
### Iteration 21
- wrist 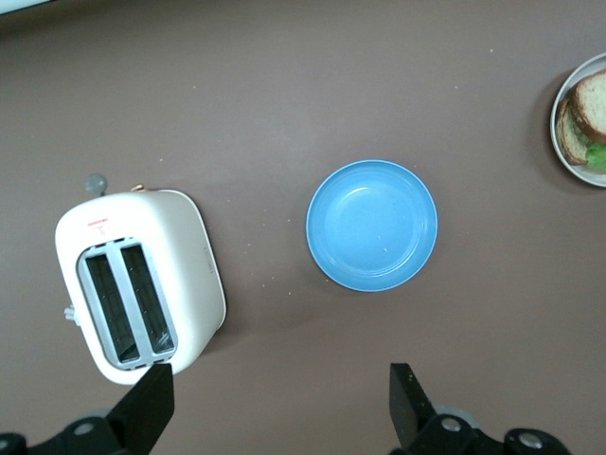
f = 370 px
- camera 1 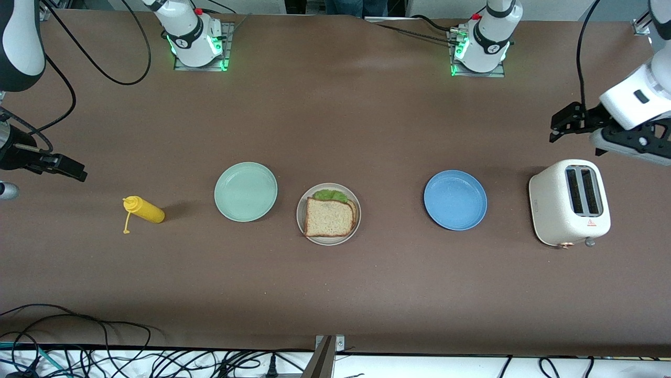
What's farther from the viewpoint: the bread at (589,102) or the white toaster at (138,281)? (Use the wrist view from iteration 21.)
The bread.

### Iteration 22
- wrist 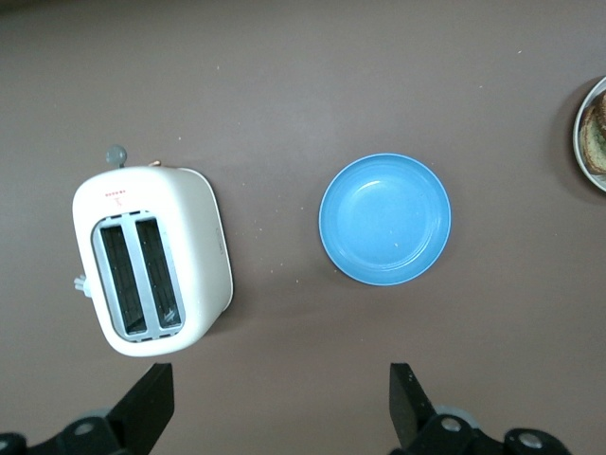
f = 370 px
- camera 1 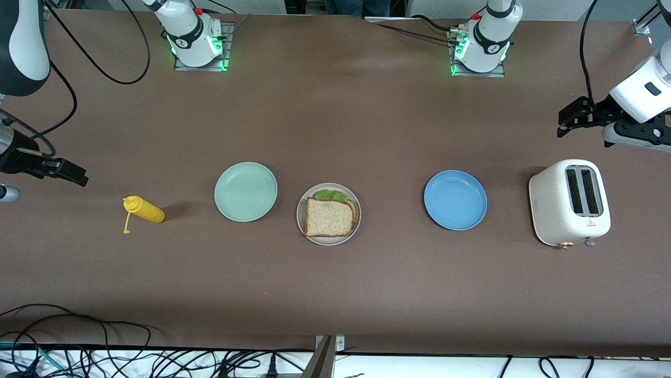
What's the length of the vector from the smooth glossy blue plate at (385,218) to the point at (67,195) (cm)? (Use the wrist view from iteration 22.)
49.7 centimetres.
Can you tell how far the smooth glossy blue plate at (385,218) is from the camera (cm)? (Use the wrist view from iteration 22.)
56.5 centimetres.
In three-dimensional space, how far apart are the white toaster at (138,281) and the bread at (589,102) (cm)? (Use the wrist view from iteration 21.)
67.0 centimetres.
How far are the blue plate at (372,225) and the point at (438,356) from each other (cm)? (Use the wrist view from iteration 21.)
24.6 centimetres.
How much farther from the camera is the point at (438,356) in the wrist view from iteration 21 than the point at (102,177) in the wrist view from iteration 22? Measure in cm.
18.9 centimetres.
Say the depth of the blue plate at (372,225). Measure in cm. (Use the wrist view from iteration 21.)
56.6 centimetres.
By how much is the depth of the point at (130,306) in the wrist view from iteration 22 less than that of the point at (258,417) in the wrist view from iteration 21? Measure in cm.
15.4 centimetres.
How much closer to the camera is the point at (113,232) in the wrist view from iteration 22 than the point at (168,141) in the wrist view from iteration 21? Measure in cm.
12.0 centimetres.
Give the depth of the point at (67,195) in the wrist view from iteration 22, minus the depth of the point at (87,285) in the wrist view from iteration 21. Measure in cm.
15.8 centimetres.
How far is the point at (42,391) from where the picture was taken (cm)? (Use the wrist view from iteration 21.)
58.8 centimetres.
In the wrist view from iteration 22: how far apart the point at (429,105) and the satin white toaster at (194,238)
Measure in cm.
39.5 centimetres.
